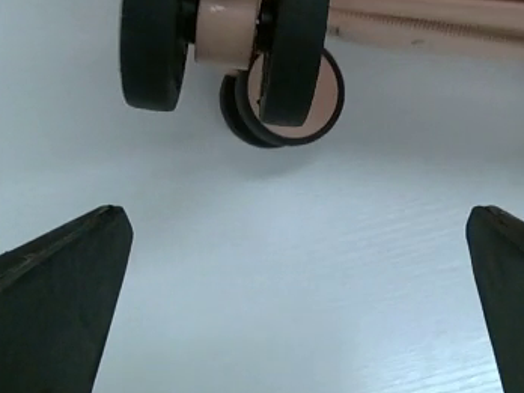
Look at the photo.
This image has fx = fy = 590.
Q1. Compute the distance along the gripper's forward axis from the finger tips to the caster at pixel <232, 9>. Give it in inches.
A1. 1.8 in

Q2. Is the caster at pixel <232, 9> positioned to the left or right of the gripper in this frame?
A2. Left

